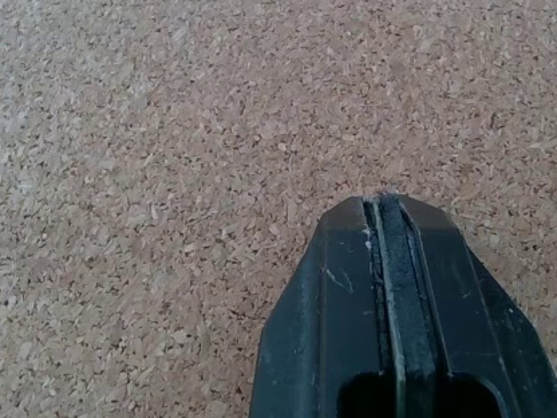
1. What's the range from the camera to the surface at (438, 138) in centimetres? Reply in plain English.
Measured from the camera, the surface at (438, 138) is 11.2 cm away.
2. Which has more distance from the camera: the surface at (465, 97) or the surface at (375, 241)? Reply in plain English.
Between the surface at (375, 241) and the surface at (465, 97), the greater distance from the camera belongs to the surface at (465, 97).
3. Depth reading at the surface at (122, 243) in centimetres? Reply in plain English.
The surface at (122, 243) is at a depth of 11.3 cm.
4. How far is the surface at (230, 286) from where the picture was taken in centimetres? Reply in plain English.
The camera is separated from the surface at (230, 286) by 10.5 cm.
